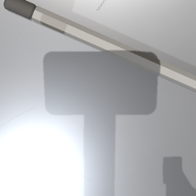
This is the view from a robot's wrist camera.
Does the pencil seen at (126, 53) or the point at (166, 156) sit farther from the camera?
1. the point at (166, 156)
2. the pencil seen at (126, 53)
1. the point at (166, 156)
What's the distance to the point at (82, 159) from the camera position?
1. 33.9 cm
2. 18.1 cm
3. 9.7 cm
2. 18.1 cm
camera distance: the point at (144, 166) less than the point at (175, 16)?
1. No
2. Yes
1. No
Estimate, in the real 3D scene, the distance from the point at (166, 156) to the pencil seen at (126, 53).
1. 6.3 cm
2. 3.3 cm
1. 6.3 cm
